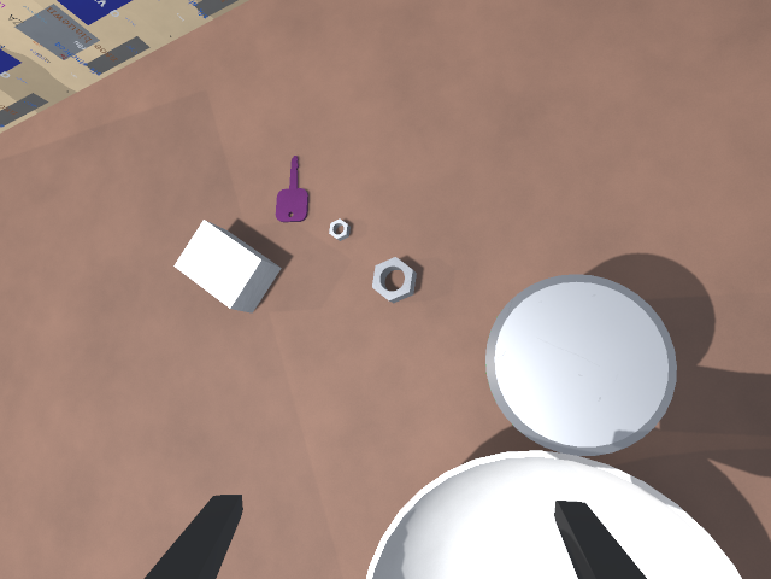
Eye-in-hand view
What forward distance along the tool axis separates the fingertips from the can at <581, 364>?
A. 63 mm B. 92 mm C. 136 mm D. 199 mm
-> A. 63 mm
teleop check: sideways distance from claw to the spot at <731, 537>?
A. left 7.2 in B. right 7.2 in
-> B. right 7.2 in
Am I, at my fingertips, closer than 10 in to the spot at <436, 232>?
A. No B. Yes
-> B. Yes
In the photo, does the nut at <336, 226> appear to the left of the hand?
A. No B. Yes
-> B. Yes
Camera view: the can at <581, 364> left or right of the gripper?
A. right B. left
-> A. right
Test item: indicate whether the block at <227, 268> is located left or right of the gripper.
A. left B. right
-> A. left
